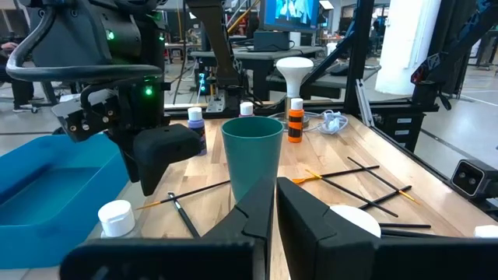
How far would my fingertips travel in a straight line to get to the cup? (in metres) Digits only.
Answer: 0.205
